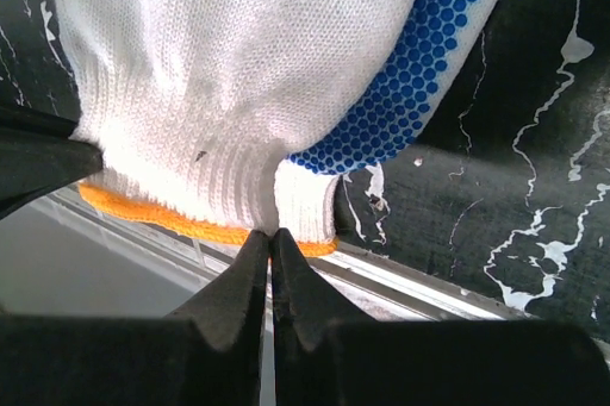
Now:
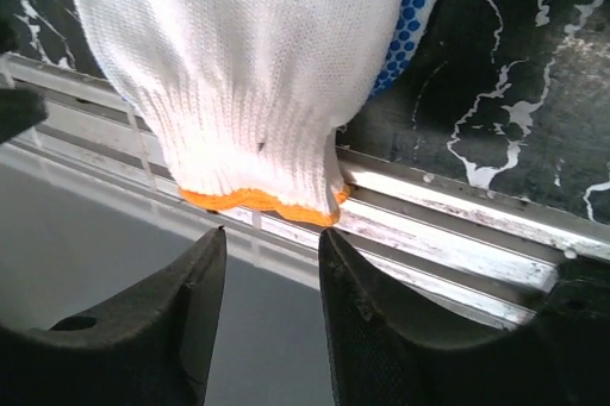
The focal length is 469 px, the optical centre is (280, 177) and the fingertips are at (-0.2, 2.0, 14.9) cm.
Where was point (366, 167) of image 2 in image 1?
[404, 275]
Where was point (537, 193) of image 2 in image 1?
[574, 322]
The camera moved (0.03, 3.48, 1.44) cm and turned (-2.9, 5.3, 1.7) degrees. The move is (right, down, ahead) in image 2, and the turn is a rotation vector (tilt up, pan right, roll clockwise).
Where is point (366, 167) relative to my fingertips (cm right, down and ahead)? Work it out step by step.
In image 1: (404, 275)
Lens distortion: small
With the camera's turn undone = (404, 275) rotated by (2.9, -5.3, -1.7) degrees = (360, 246)
Disparity in y = 246 - 167 = 79 px
Pixels from centre = 246 - 177 = 69 px
Depth = (focal length * move down - pixels from centre * move ahead) / disparity = (469 * 3.48 - 69 * 1.44) / 79 = (1632.12 - 99.36) / 79 = 1532.76 / 79 = 19.4 cm
Right of the camera = (x - centre x) * depth / focal length = (366 - 280) * 19.4 / 469 = 3.6 cm
Down from the camera = (y - centre y) * depth / focal length = (167 - 177) * 19.4 / 469 = -0.4 cm
Offset = (right, down, depth) - fingertips = (3.6, -0.4, 19.4) - (-0.2, 2.0, 14.9) = (3.8, -2.4, 4.5) cm
Between the fingers? no
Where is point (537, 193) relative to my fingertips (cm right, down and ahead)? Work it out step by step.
In image 1: (574, 322)
Lens distortion: small
With the camera's turn undone = (574, 322) rotated by (2.9, -5.3, -1.7) degrees = (517, 282)
Disparity in y = 282 - 193 = 89 px
Pixels from centre = 282 - 177 = 105 px
Depth = (focal length * move down - pixels from centre * move ahead) / disparity = (469 * 3.48 - 105 * 1.44) / 89 = (1632.12 - 151.2) / 89 = 1480.92 / 89 = 16.6 cm
Right of the camera = (x - centre x) * depth / focal length = (537 - 280) * 16.6 / 469 = 9.1 cm
Down from the camera = (y - centre y) * depth / focal length = (193 - 177) * 16.6 / 469 = 0.6 cm
Offset = (right, down, depth) - fingertips = (9.1, 0.6, 16.6) - (-0.2, 2.0, 14.9) = (9.3, -1.4, 1.7) cm
Between the fingers? no
